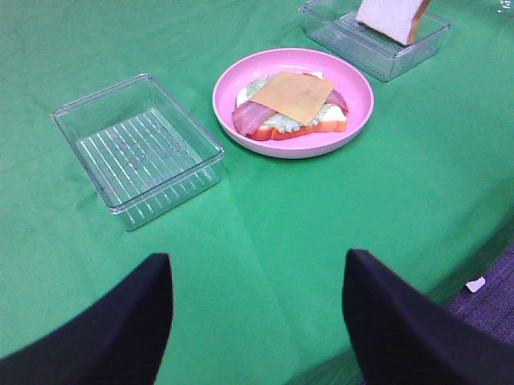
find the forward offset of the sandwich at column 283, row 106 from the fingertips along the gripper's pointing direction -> 40.0cm
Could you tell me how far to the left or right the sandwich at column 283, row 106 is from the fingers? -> right: 4.1cm
